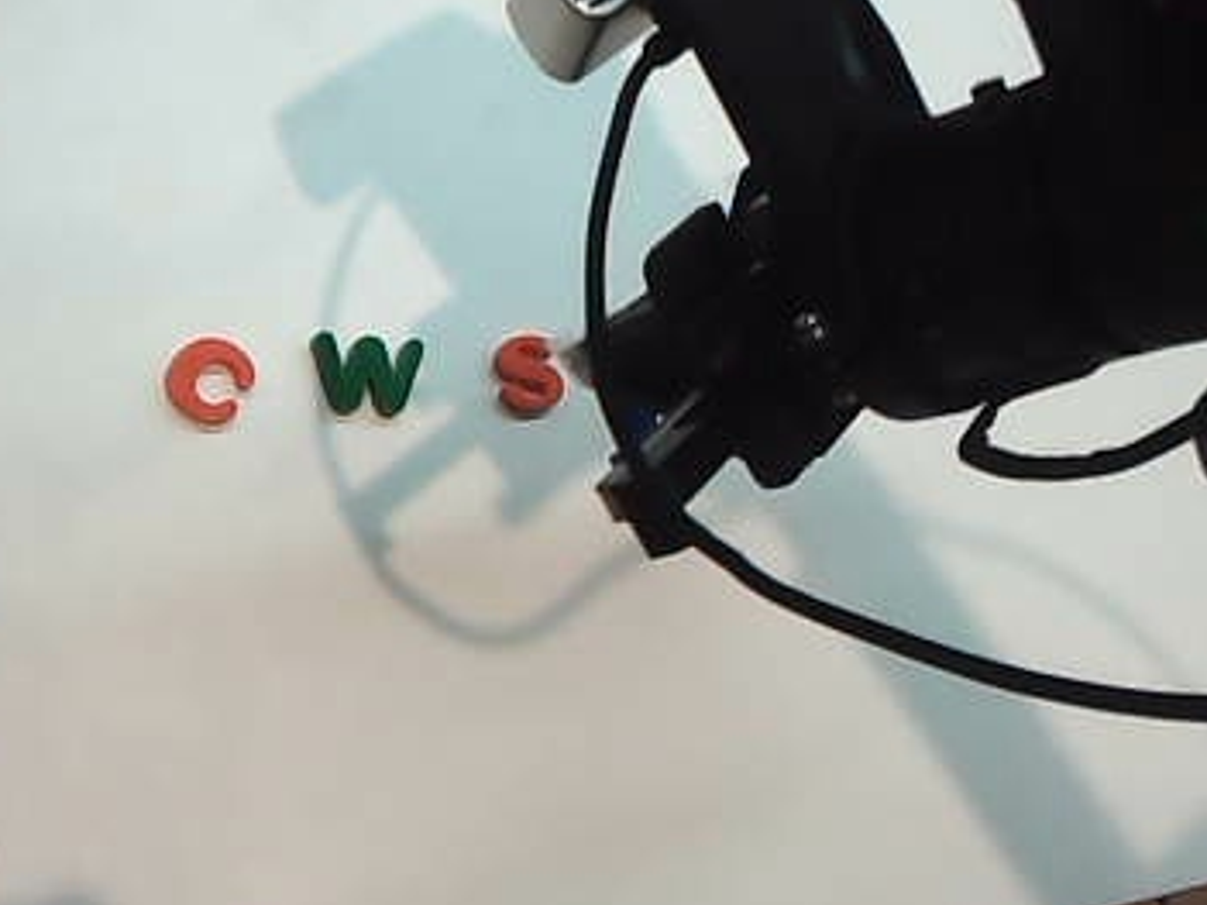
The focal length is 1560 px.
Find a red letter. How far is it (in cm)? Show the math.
Pixel: (204, 356)
Endpoints: (184, 416), (232, 344)
Apparent size = √((232 − 184)² + (416 − 344)²) = 87 px
Actual size ≈ 2.4 cm
Distance from the camera = focal length × actual size ÷ apparent size = 1560 × 2.4 ÷ 87 = 43.0 cm
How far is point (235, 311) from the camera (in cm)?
44.9
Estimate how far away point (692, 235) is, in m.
0.33
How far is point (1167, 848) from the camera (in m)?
0.55
